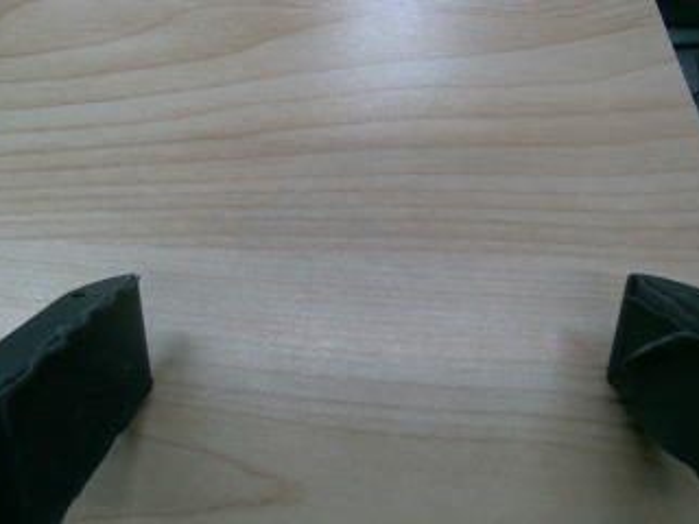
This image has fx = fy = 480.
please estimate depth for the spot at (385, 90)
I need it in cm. About 13.2 centimetres
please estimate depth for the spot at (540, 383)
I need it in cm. About 9.7 centimetres
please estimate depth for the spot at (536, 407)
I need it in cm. About 9.5 centimetres
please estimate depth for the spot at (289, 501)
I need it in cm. About 8.7 centimetres
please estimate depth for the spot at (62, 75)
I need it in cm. About 13.3 centimetres
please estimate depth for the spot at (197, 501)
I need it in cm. About 8.6 centimetres
